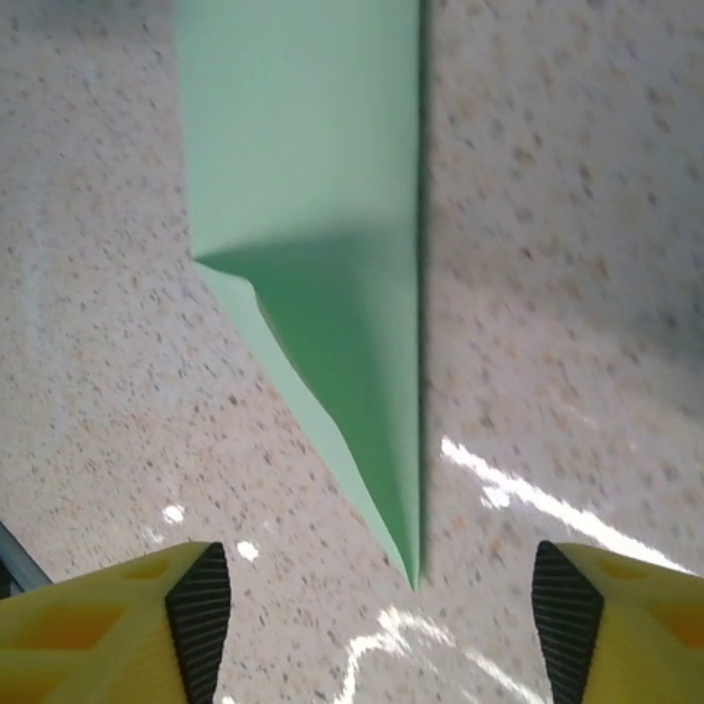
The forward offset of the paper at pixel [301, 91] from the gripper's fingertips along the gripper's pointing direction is 4.2 in.
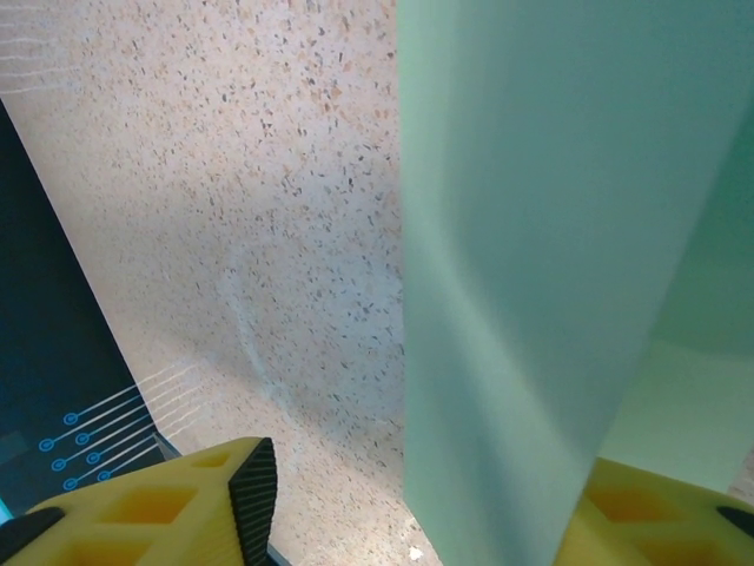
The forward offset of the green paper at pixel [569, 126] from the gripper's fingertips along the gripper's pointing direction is 1.2 in.
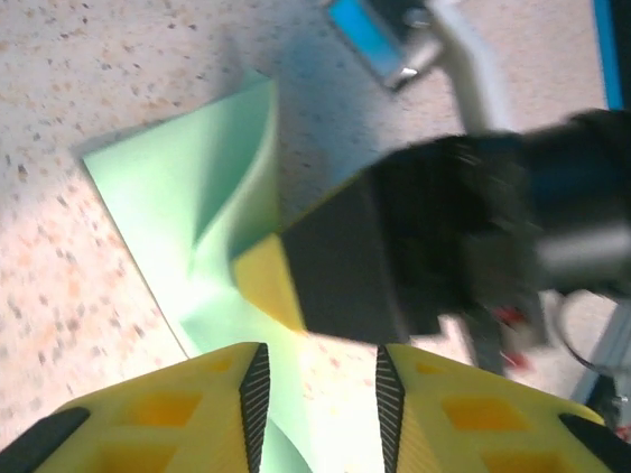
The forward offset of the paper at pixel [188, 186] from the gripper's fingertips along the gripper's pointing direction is 3.1 in.
